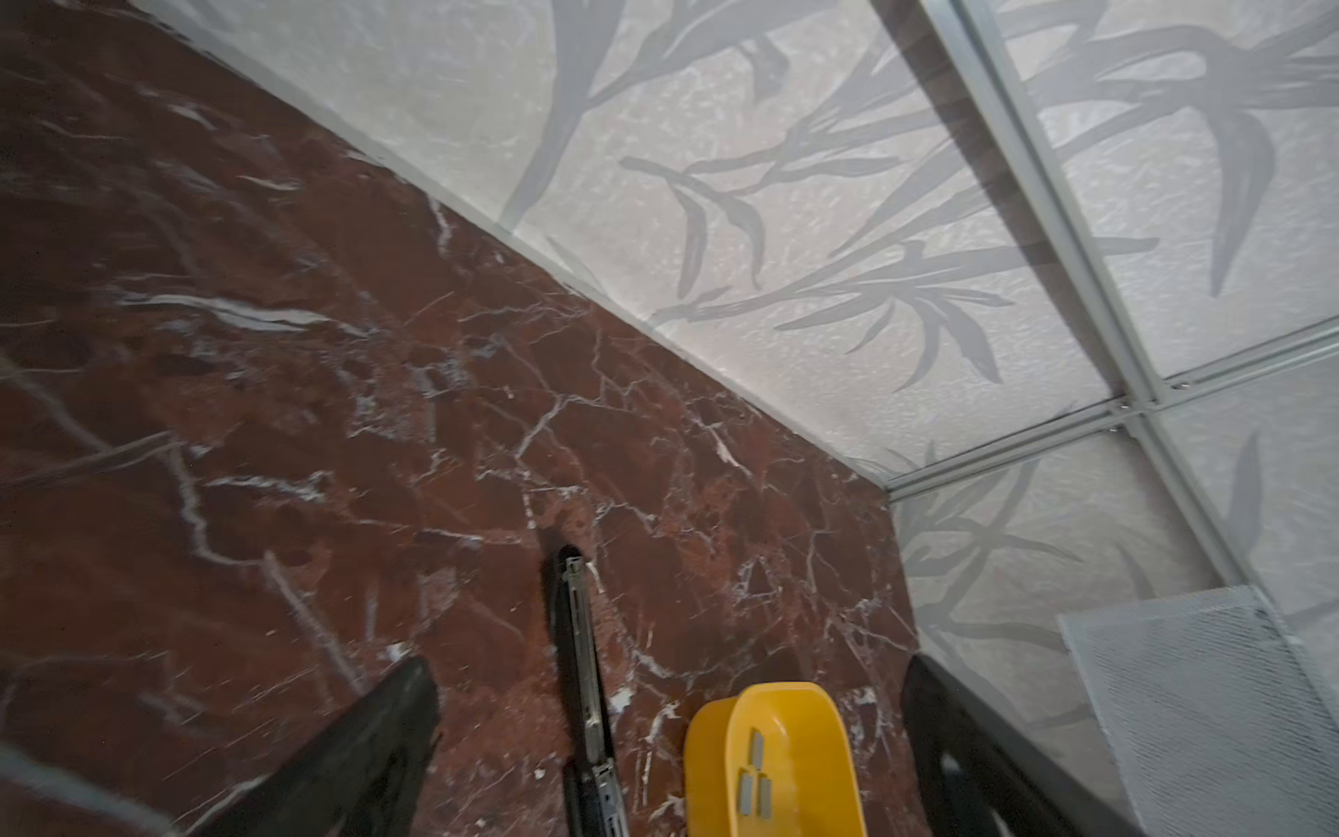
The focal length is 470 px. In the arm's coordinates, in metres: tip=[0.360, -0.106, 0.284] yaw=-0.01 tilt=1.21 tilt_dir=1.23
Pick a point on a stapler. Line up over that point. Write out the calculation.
Stapler: pixel (583, 674)
Where the gripper would land: (340, 744)
Error right in the picture ≈ 0.136 m
Error up in the picture ≈ 0.042 m
Picture right, in the arm's axes = (cos(yaw), sin(yaw)) = (cos(-0.01), sin(-0.01)) = (1.000, -0.010)
Picture up, in the arm's axes = (-sin(yaw), cos(yaw)) = (0.010, 1.000)
Move = error right × picture right + error up × picture up = 0.136 × (1.000, -0.010) + 0.042 × (0.010, 1.000) = (0.136, 0.041) m
Target = tip + move = (0.360, -0.106) + (0.136, 0.041) = (0.496, -0.065) m
Distance to move = √(0.136² + 0.041²) = 0.142 m
Lined up before the move (within 0.02 m)? 0.142 ≥ 0.02, so no
